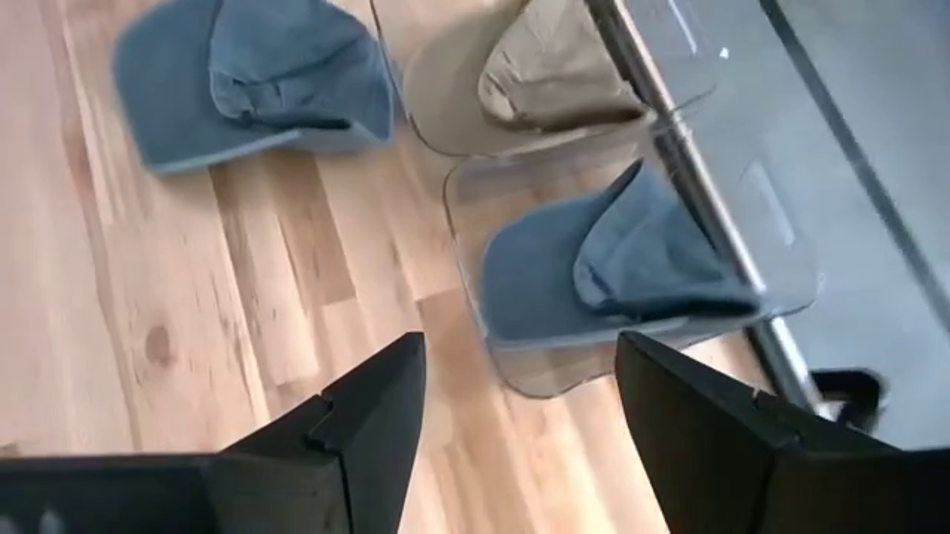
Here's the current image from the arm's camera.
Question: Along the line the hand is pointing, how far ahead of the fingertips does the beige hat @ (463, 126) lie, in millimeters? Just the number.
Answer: 342

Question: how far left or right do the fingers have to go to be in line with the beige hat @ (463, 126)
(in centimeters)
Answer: 2.9 left

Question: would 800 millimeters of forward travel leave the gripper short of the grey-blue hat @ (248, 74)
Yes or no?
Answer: No

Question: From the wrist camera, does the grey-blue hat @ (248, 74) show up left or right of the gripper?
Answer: left

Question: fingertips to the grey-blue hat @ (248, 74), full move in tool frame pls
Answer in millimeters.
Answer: 221 left, 67 up, 364 forward

